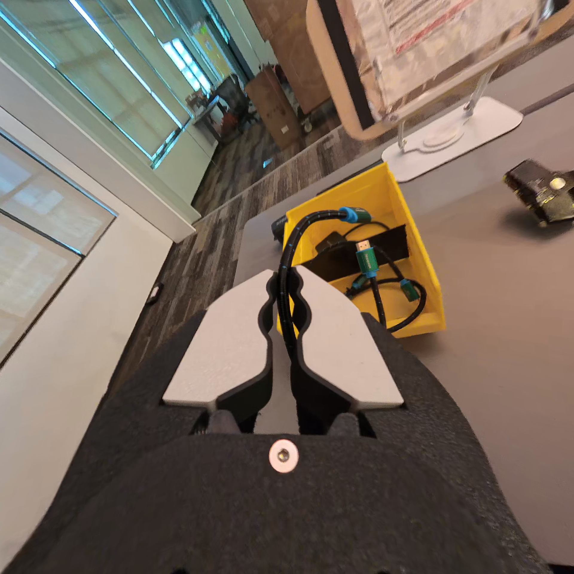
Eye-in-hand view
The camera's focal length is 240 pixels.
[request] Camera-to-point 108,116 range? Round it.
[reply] 11 ft
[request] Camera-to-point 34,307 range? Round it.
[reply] 7 ft
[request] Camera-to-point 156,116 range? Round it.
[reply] 14 ft
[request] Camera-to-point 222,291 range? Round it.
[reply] 7 ft
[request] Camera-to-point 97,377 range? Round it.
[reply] 7 ft
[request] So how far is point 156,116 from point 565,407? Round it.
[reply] 19 ft
